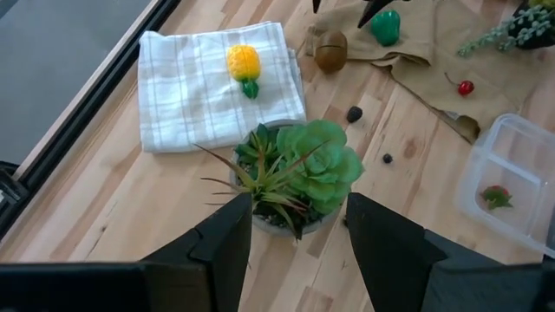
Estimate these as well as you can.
(1) Tell me whether the white succulent pot @ (280, 230) is above or below the gripper axis in the wrist view, and how far. (Unit: millimeters) Just the number. Positive means up.
Solution: -119
(2) If the hand keeps moving straight where it points, how far until the fingertips are level with the white succulent pot @ (280, 230)? (Unit: millimeters) Just the number.
Solution: 158
(3) How much more must the gripper move forward for its fingers to be level with the white cloth @ (197, 111)? (Unit: millimeters) Just the number.
Solution: 329
(4) am I lined up on the potted succulent @ (293, 164) to within 18 mm
Solution: no
(5) left shift needed to align gripper with the dark round berry @ (355, 111)?
Solution: no
